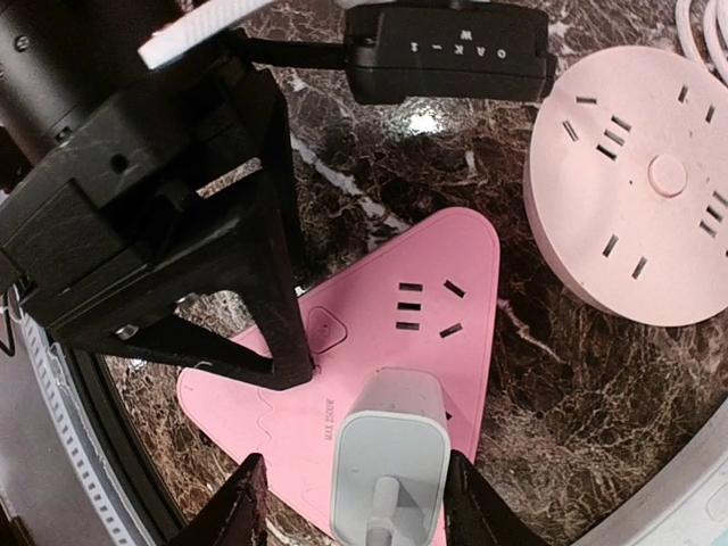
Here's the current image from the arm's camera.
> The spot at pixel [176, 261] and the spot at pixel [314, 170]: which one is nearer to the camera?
the spot at pixel [176, 261]
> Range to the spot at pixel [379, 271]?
5.0 inches
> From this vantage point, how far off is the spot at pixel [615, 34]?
4.9 inches
